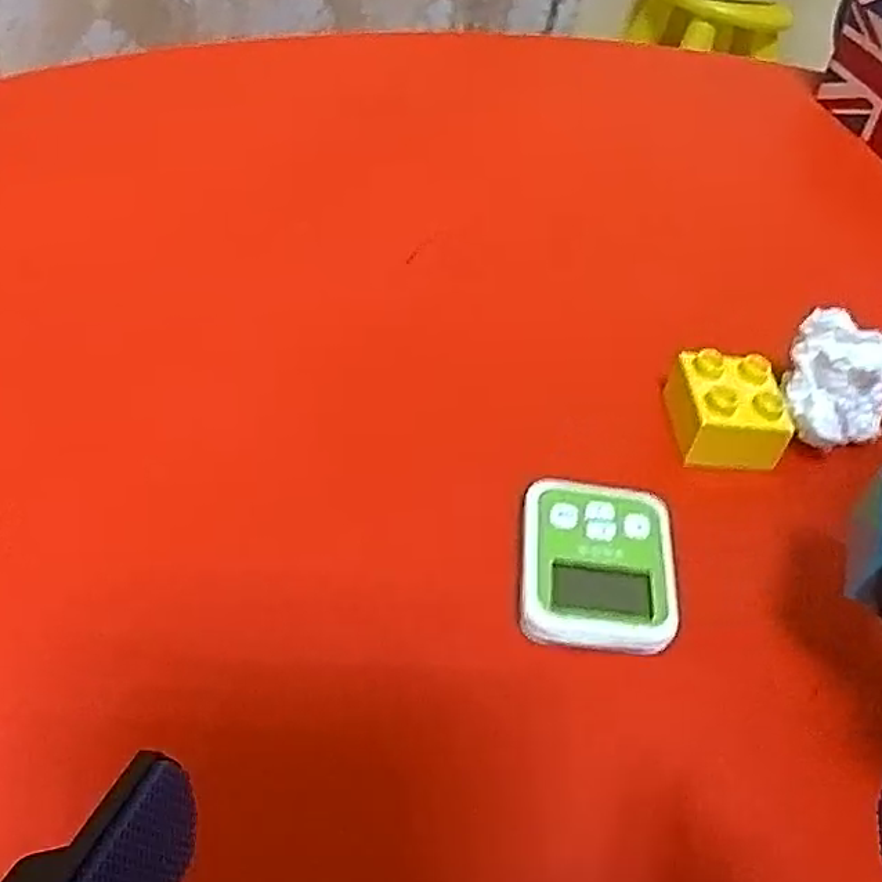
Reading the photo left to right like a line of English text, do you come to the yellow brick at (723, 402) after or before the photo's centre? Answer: After
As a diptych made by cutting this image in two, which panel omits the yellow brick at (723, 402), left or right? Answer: Left
